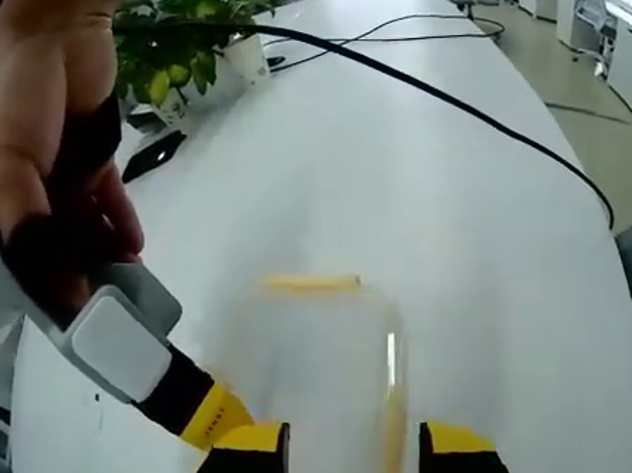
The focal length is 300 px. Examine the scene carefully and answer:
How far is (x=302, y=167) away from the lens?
340mm

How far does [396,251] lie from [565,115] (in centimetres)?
208.0

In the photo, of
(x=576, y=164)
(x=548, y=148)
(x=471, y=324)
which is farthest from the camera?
(x=548, y=148)

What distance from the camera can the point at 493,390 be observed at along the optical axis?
154mm

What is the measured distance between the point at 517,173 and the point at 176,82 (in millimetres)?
518

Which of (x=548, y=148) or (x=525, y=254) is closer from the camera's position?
(x=525, y=254)

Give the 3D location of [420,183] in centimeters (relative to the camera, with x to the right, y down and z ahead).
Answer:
(9.9, -5.4, 27.4)

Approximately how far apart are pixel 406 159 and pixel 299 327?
0.201 meters

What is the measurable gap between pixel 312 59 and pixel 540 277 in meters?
0.581

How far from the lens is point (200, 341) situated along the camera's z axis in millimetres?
255

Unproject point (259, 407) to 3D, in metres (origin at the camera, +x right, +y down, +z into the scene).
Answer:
(-0.049, 0.131, 0.202)

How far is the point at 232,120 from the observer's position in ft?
1.600

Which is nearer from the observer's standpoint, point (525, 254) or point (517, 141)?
point (525, 254)

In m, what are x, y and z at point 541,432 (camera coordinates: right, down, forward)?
(0.151, 0.128, 0.123)

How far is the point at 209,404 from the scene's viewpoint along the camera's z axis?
0.088 metres

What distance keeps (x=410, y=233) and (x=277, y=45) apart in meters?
0.746

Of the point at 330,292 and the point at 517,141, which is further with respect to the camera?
the point at 517,141

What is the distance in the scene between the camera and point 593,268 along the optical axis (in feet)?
0.556

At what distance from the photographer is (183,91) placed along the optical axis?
0.501 m

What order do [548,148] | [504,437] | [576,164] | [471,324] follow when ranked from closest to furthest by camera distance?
1. [504,437]
2. [471,324]
3. [576,164]
4. [548,148]

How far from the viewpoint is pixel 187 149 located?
0.491 metres

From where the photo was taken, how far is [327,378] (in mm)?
200

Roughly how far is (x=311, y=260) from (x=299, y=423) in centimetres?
13.7
